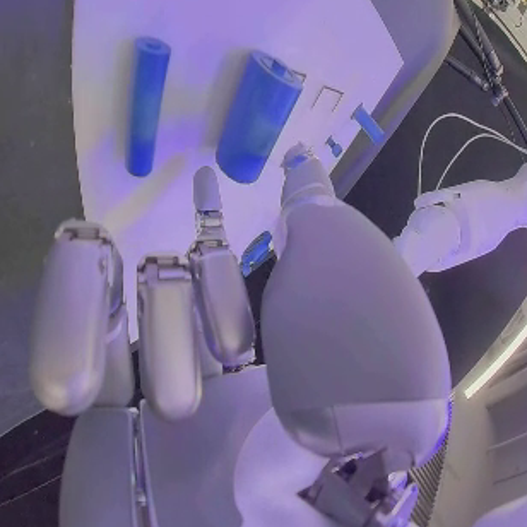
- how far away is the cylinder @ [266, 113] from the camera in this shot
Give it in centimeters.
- Relative to the camera, the cylinder @ [266, 113] sits at a depth of 11.2 cm.
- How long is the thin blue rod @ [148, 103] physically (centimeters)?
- Taking its longest dimension, the thin blue rod @ [148, 103] measures about 5.1 cm.
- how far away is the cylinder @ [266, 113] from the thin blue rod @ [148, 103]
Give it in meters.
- The distance separating the thin blue rod @ [148, 103] and the cylinder @ [266, 113] is roughly 0.058 m.
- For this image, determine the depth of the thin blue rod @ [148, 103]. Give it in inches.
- From the viewpoint of this photo, the thin blue rod @ [148, 103] is 3.1 in away.
